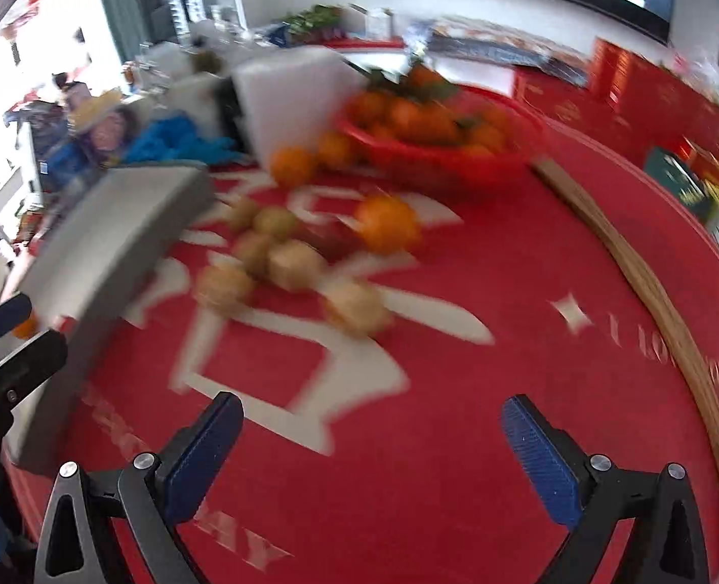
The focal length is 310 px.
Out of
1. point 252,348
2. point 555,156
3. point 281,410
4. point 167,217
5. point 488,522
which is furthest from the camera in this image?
point 555,156

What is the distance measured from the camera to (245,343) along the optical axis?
0.16 m

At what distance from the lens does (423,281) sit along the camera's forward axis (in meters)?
0.17

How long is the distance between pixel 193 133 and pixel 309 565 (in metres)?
0.34

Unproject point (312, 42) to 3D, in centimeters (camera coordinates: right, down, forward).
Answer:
(-28.8, -146.7, 138.6)

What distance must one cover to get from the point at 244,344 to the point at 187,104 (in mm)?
266

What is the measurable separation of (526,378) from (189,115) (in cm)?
36.8

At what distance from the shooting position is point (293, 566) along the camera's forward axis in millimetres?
91

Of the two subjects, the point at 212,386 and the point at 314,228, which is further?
the point at 314,228

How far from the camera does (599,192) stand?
210 millimetres

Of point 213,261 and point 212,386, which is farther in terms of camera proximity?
point 213,261

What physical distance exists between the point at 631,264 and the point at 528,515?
0.17m

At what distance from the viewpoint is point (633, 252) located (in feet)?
0.52

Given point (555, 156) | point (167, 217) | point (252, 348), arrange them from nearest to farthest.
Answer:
1. point (252, 348)
2. point (167, 217)
3. point (555, 156)

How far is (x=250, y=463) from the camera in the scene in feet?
0.40

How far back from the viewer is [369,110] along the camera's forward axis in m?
0.21

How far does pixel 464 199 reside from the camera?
0.21 metres

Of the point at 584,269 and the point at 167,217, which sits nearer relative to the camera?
the point at 584,269

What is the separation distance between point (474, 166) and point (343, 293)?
0.12m

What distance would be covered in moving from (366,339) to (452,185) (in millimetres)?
123

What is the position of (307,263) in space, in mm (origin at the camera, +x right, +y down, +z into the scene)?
(-29, -16, 170)

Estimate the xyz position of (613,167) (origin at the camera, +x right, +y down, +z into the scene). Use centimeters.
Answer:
(27.7, -14.2, 23.9)

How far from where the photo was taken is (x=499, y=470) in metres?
0.11
